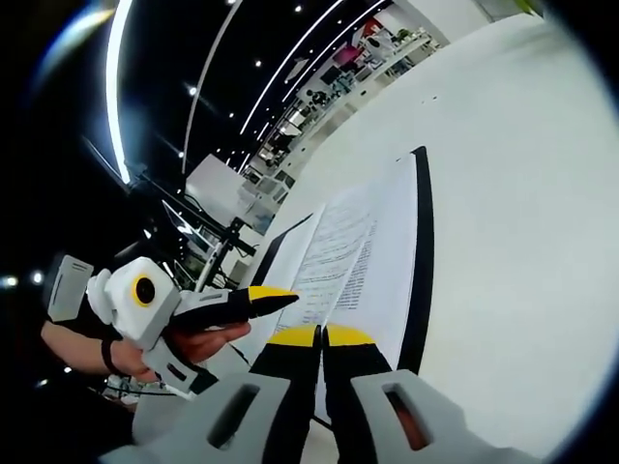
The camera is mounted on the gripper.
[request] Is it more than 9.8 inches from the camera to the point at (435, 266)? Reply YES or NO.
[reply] NO
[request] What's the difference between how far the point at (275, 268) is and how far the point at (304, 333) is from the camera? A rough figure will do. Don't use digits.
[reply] thirteen inches
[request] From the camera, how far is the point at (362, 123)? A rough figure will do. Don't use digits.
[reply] twenty-four inches
